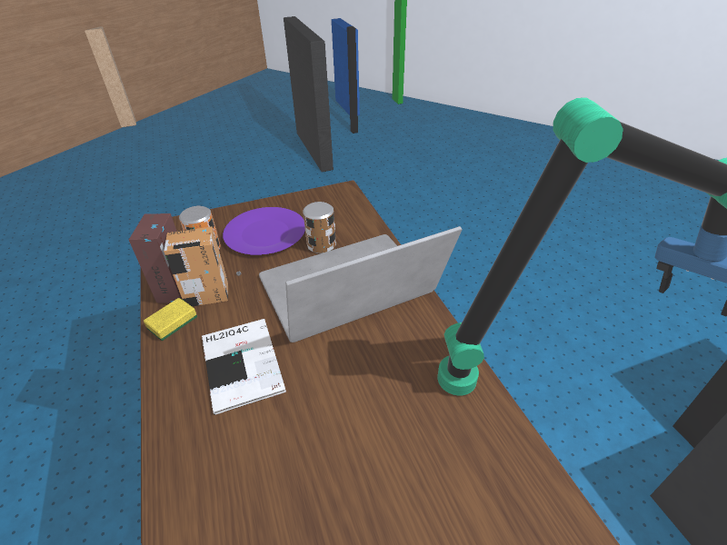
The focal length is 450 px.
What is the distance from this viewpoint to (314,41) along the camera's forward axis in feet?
7.36

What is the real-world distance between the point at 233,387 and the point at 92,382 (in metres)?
1.06

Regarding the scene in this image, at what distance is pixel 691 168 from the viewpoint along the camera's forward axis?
1.877 ft

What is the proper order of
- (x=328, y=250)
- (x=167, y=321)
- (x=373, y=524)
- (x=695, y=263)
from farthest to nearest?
(x=328, y=250) → (x=167, y=321) → (x=695, y=263) → (x=373, y=524)

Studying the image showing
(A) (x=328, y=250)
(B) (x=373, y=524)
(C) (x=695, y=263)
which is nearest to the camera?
(B) (x=373, y=524)

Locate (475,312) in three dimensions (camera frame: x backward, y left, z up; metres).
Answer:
(-0.708, -0.176, -0.063)

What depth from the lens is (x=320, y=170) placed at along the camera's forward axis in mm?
2726

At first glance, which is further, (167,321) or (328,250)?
(328,250)

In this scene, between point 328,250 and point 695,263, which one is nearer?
point 695,263

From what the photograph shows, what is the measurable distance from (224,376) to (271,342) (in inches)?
4.31

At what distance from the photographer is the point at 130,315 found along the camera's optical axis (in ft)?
6.00

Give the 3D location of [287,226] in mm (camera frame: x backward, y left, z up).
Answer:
(-1218, 205, 124)

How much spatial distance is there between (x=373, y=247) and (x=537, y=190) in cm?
58.8

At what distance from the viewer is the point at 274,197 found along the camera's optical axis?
1.34 metres

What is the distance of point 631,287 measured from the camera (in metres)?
1.91

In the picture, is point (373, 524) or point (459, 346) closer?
point (373, 524)

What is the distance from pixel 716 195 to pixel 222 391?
2.747 feet

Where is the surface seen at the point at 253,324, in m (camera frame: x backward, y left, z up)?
(-0.942, 0.231, -0.109)

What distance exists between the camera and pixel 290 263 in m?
1.09

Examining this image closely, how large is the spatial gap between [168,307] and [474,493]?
696mm

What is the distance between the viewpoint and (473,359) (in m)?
0.75

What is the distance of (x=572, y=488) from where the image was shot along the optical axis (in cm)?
68.9

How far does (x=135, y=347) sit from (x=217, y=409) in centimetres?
109.4
